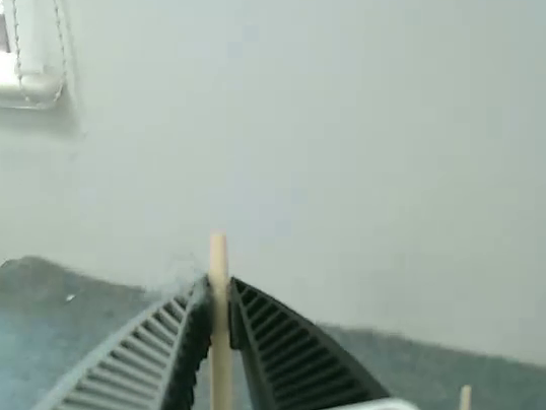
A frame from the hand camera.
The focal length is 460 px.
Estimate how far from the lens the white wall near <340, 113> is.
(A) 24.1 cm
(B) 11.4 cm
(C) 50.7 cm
(C)
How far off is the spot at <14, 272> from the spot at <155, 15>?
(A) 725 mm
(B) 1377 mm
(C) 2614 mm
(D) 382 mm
(D)
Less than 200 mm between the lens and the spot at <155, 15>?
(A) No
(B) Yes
(A)
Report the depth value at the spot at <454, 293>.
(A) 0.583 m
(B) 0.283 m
(A)
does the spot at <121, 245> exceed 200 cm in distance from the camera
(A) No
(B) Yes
(A)
